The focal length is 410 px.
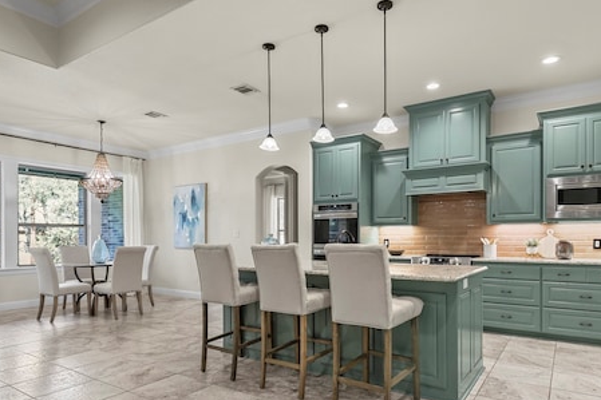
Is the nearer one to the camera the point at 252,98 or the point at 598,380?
the point at 598,380

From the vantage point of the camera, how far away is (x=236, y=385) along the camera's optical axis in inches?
117

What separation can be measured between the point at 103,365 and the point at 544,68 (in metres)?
5.02

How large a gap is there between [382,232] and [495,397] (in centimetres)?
331

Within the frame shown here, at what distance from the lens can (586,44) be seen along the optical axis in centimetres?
366

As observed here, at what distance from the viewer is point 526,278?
4.23 m

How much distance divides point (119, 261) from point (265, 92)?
291 cm

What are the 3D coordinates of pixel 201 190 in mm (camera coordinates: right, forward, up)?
(-1723, 7300, 143)

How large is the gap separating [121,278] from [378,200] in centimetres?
363

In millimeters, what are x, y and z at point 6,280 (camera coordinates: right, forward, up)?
(-4393, 6230, -1218)

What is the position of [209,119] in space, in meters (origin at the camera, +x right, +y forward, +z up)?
(-1.31, 6.15, 1.15)

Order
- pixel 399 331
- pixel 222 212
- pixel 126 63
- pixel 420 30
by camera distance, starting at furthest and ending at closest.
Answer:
pixel 222 212 → pixel 126 63 → pixel 420 30 → pixel 399 331

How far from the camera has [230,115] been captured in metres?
5.94

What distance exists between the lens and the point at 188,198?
7471mm

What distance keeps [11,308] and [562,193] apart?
761 centimetres

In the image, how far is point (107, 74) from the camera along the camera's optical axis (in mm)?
4399

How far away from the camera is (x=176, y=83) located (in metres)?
4.72

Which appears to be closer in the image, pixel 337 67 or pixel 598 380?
pixel 598 380

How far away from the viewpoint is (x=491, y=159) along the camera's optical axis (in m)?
4.78

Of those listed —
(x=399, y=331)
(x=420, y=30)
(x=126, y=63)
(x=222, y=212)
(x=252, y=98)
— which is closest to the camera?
(x=399, y=331)

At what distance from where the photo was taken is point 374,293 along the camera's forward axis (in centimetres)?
236

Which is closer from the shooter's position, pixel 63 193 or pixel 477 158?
pixel 477 158

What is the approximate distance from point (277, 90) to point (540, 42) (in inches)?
105
